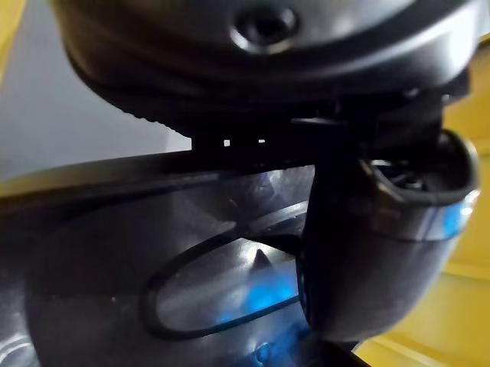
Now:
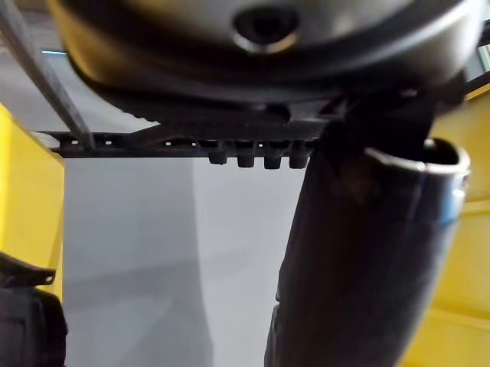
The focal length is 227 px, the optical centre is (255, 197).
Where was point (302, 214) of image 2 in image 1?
on the gripper
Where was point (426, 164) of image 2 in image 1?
on the gripper
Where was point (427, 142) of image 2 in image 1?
on the gripper
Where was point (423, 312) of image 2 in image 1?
moved
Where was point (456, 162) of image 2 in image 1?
on the gripper
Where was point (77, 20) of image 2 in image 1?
on the gripper
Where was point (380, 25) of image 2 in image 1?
on the gripper
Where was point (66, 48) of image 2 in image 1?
on the gripper
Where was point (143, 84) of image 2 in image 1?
on the gripper
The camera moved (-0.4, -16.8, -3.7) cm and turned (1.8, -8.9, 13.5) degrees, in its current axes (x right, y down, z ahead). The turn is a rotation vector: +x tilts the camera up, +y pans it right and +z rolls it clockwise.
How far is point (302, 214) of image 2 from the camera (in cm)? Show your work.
Same point in image 1: it moves with the camera, so can't triangulate
Estimated depth ≈ 6.1 cm
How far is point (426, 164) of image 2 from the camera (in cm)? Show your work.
Same point in image 1: it moves with the camera, so can't triangulate
Estimated depth ≈ 4.5 cm
